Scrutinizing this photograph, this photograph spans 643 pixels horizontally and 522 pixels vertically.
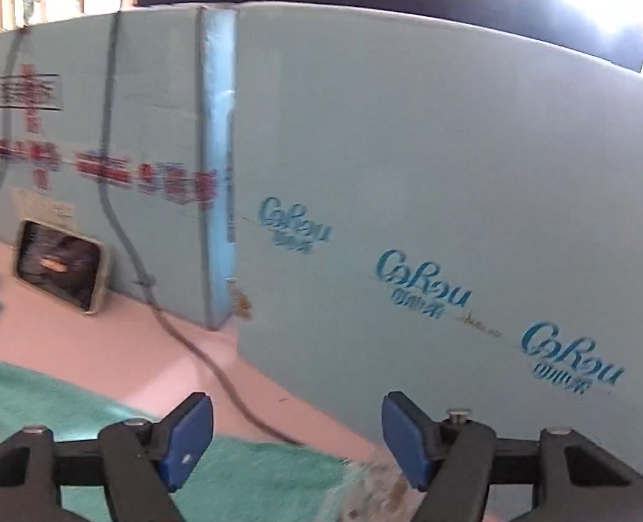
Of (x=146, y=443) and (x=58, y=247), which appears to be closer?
(x=146, y=443)

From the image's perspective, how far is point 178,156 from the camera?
1.073 ft

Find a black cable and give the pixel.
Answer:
[194, 349]

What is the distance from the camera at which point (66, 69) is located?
0.336 meters

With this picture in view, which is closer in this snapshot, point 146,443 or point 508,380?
point 146,443

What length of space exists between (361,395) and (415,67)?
8.27 inches

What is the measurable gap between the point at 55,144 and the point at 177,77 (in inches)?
7.15

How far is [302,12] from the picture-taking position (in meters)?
0.216

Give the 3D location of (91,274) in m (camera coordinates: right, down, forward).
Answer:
(-0.224, 0.011, 0.411)

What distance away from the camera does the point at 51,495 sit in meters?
0.057

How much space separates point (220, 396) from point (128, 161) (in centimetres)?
20.8

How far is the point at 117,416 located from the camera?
0.318 m

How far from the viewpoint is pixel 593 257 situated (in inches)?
6.83

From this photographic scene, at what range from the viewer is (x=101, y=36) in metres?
0.304

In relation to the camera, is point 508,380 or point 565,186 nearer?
point 565,186

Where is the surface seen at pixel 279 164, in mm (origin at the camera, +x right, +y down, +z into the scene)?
(-24, -57, 266)

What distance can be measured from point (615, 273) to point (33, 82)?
480 mm

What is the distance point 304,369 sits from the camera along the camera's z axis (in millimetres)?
331
